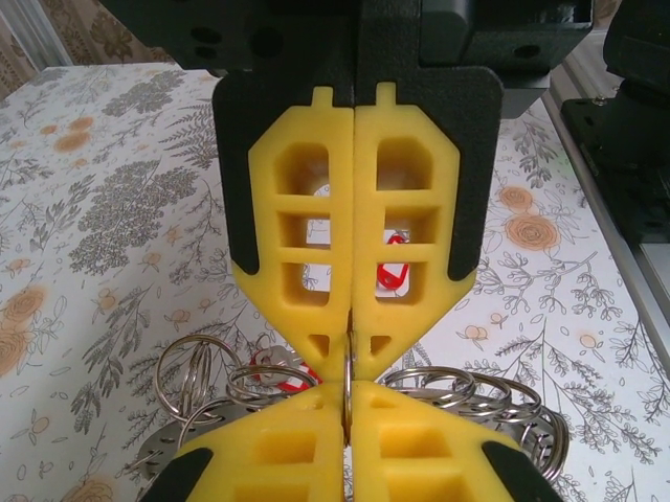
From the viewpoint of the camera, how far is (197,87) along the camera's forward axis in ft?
1.770

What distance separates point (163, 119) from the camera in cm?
48.7

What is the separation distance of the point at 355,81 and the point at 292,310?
0.047 meters

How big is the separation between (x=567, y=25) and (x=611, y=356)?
0.731 ft

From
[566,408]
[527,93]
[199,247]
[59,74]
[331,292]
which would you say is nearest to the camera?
[331,292]

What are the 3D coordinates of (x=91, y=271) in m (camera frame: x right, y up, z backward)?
(-0.199, -0.016, -0.326)

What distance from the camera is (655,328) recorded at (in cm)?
25.2

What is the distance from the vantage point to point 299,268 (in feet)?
0.305

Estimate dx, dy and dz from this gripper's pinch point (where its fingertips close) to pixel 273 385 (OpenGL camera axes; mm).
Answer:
(-41, -47, -153)

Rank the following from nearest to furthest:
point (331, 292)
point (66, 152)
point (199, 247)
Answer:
point (331, 292) < point (199, 247) < point (66, 152)

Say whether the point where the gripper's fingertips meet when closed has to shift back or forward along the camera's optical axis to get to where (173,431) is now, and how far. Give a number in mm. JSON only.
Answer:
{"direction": "forward", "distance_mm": 135}

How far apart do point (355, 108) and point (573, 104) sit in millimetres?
439

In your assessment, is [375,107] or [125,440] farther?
[125,440]

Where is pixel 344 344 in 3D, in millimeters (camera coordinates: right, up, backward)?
(1, -20, -89)

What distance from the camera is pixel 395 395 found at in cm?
8.1

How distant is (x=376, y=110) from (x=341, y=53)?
12 mm

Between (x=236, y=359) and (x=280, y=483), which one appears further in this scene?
(x=236, y=359)

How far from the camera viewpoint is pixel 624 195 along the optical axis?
0.322 metres

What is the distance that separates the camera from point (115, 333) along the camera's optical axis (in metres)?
0.284

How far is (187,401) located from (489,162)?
232 mm

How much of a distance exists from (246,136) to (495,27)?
0.060 m

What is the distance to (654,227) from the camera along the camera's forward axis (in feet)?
0.988

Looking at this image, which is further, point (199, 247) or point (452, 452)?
point (199, 247)

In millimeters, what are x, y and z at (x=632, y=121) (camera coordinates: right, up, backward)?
(234, 103, -320)

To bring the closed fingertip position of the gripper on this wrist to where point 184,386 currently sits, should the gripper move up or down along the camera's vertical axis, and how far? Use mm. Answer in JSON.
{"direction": "down", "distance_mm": 47}

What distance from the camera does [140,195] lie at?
39.0 centimetres

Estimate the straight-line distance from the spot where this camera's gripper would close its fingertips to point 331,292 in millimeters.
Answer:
27
